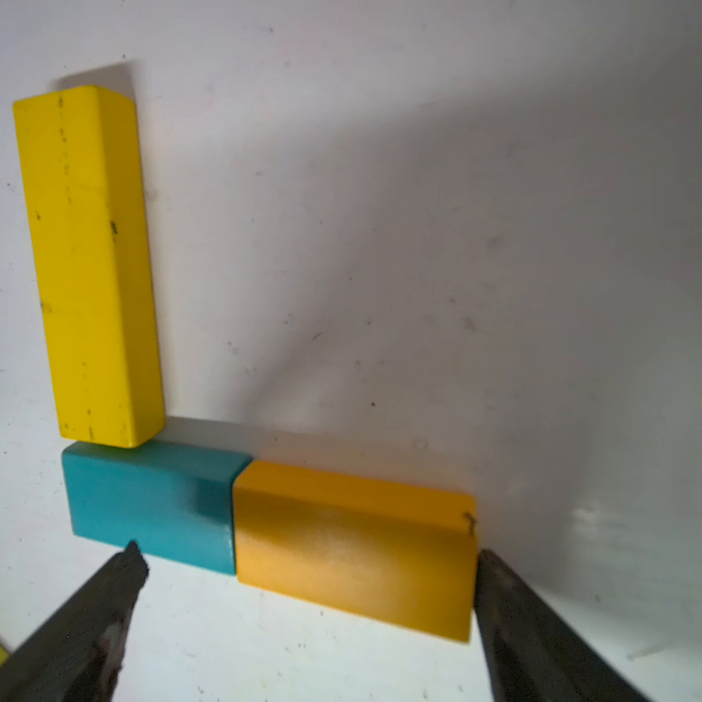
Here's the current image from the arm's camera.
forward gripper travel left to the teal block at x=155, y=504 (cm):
2.0
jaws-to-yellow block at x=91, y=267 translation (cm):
5.5 left / 5.9 up / 3.9 forward
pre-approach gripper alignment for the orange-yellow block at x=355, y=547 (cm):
1.4 right / 0.5 up
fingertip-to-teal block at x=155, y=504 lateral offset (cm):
4.1 left
